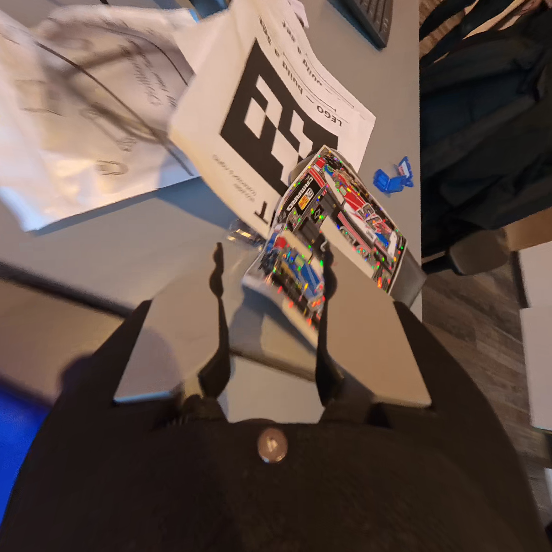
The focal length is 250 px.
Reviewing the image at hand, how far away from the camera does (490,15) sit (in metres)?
1.756

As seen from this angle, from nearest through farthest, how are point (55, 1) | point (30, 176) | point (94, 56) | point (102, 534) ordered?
point (102, 534), point (30, 176), point (94, 56), point (55, 1)

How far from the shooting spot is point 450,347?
1564mm

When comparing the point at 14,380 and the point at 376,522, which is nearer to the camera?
the point at 376,522

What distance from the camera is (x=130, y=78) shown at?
0.185m

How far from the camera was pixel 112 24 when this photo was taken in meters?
0.201

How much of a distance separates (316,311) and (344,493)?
180 mm

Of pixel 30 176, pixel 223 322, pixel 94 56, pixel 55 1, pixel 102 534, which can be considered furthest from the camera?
pixel 55 1

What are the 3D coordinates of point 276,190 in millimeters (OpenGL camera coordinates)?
(1, 84, -245)

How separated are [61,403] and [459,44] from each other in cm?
96.2

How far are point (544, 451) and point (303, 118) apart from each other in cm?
259.1

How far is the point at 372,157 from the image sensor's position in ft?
1.208

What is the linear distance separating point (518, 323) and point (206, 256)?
2.758 m

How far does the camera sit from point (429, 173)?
0.570m

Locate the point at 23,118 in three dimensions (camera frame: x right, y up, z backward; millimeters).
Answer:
(-158, 99, -154)

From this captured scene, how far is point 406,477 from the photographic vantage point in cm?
4.7

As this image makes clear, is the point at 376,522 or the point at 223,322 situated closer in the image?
the point at 376,522

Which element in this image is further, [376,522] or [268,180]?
[268,180]

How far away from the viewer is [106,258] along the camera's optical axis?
0.173m

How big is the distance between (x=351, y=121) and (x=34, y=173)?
0.374m

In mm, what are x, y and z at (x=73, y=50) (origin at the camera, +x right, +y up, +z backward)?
(-140, 157, -169)

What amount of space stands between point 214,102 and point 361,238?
190mm

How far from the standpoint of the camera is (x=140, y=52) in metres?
0.195
